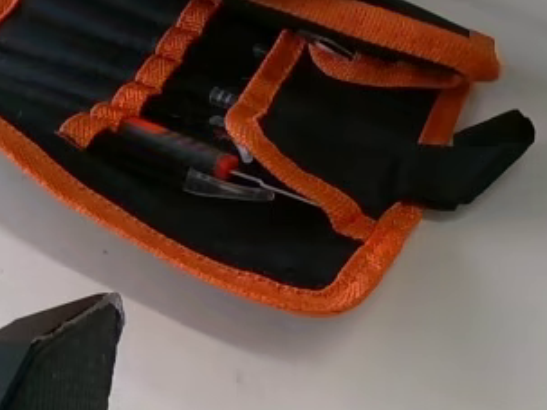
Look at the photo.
The estimated depth of the point at (101, 149) from the camera is 20.6cm.
Along the camera's viewing axis, the point at (55, 116) is 21.0cm out.
The depth of the point at (264, 116) minus the depth of the point at (334, 306) comes out to 3.8cm.
Measured in 3D, the distance from the point at (531, 264) to the point at (264, 116) is 8.8cm.
From where the picture was taken, the point at (286, 311) is about 17.4cm away.
A string stretched from the point at (101, 149) to the point at (284, 349) would measure 8.2cm.
Measured in 3D, the distance from the point at (55, 116) to the point at (334, 306) is 10.0cm.
